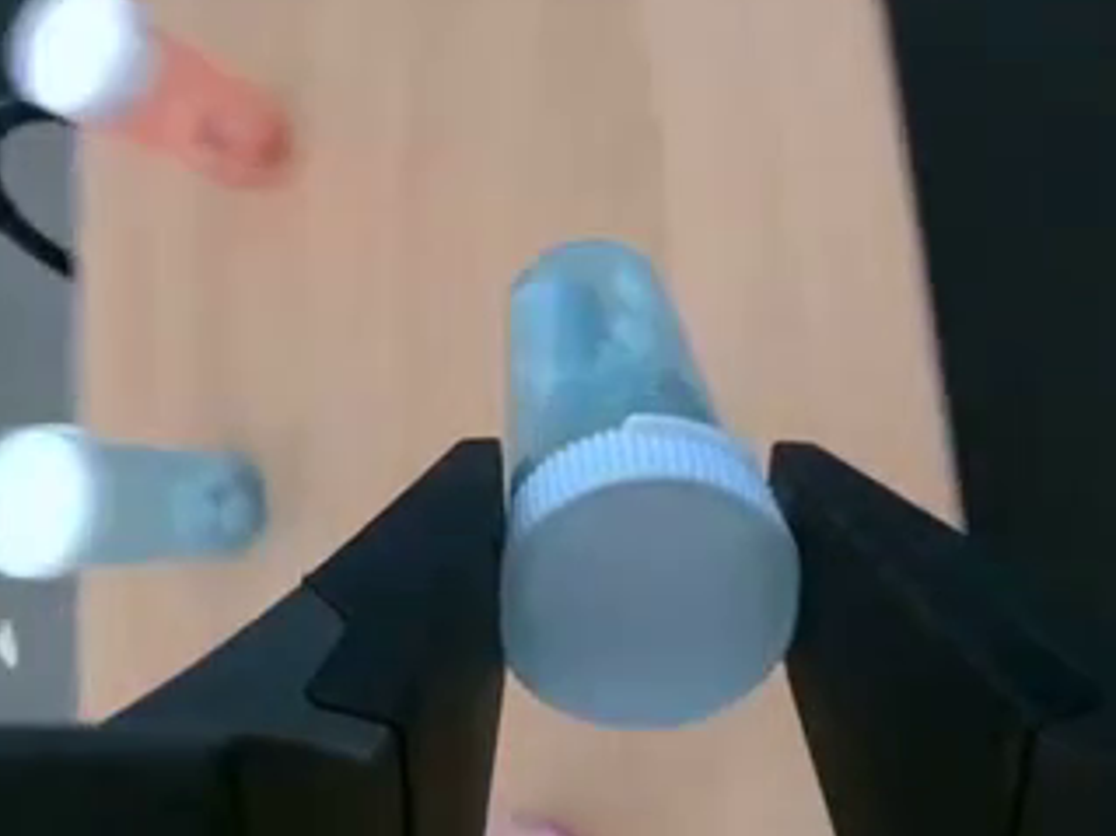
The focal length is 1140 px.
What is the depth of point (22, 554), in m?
0.199
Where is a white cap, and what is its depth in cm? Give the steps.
Location: (652, 578)
Edges: (650, 418), (650, 725)
Size in the image = 725 - 418 = 307 px
Physical size ≈ 2.7 cm
Distance = focal length · physical size / size in the image = 1140 · 2.7 / 307 = 10.0 cm
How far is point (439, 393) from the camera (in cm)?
24.7
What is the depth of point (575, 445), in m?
0.100
